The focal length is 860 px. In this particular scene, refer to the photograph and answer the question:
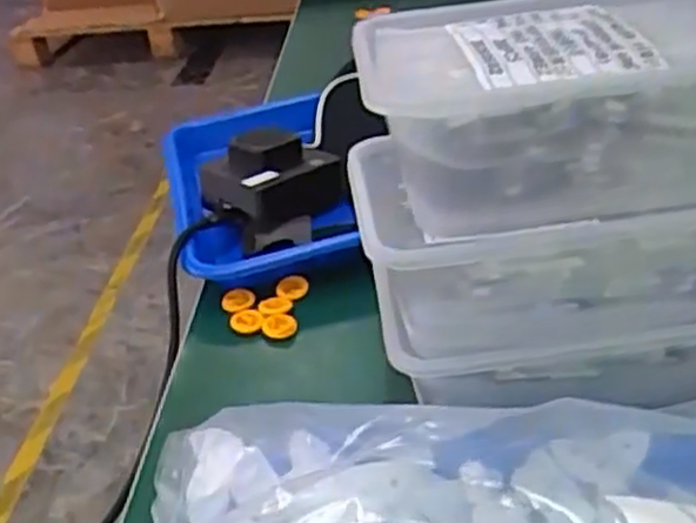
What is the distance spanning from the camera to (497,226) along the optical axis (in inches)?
13.48

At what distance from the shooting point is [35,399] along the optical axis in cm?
154.6

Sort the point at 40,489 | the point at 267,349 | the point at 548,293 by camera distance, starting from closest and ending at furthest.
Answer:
the point at 548,293, the point at 267,349, the point at 40,489

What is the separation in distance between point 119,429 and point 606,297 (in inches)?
47.12

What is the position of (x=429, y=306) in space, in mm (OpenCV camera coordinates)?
(34, 18, 353)

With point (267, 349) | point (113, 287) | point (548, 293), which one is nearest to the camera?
point (548, 293)

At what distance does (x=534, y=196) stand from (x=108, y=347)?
140.5cm

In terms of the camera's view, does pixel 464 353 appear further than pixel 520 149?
Yes

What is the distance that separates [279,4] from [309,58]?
1.464 meters

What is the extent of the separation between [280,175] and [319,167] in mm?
33

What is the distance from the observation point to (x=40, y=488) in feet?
4.425

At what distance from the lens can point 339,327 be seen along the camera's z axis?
498 millimetres

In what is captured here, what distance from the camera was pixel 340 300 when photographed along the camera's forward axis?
0.525 metres

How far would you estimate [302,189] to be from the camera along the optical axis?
58.2 cm

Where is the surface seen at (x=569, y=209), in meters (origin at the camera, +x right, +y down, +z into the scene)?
(0.087, -0.020, 0.335)

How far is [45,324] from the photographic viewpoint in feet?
5.852

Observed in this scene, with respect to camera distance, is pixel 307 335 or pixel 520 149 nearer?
pixel 520 149

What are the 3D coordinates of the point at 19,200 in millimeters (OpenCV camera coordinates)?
(-806, -151, 2121)

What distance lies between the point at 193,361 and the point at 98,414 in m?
1.033

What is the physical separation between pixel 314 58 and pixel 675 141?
955 millimetres

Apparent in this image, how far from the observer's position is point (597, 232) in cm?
33.8

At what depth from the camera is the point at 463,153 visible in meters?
0.320
